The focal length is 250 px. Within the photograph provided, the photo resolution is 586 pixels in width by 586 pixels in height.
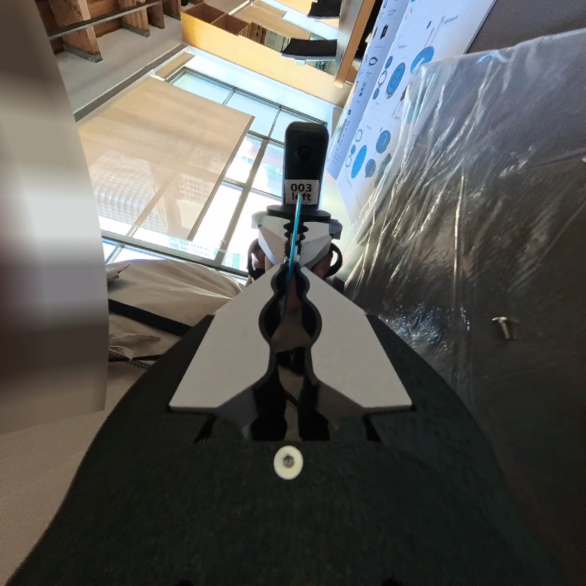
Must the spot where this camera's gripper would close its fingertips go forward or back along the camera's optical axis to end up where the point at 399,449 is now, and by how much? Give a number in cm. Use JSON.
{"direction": "back", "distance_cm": 9.7}

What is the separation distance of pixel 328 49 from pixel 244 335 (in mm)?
1596

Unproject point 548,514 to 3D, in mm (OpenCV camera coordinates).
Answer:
(67, 59, 65)

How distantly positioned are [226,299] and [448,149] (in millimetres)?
281

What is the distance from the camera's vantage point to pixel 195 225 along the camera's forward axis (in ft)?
7.311

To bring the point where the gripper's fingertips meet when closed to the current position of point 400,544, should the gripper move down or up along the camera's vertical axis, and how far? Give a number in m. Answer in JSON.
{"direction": "down", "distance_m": 0.056}

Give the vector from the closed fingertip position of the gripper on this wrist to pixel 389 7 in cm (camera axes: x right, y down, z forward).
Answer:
(12.0, -33.8, 15.2)

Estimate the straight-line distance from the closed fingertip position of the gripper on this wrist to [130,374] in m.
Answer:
0.197

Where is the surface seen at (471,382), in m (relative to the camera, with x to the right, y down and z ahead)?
(0.069, 0.034, 0.095)

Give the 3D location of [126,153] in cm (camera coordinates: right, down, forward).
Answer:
(-157.0, -131.7, 231.5)

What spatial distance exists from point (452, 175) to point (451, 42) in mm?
121

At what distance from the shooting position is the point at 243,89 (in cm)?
405.5

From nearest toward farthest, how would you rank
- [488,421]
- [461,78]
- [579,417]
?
[579,417]
[488,421]
[461,78]

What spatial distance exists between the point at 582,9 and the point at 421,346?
0.471ft

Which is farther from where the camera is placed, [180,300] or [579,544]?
[180,300]

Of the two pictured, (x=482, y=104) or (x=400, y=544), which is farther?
(x=482, y=104)

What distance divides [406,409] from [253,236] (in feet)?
8.443

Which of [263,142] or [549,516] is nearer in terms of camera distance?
[549,516]

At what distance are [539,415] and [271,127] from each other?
15.034 ft

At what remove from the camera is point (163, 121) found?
106.68 inches

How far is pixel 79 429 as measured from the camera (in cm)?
18.7

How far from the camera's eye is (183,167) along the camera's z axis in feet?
8.165

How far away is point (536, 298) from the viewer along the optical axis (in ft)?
0.265

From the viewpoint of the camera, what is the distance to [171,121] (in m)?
2.765

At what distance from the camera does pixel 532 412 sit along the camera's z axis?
7.4 cm

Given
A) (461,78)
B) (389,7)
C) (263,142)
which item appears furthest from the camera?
(263,142)

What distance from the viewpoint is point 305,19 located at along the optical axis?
455.0 centimetres
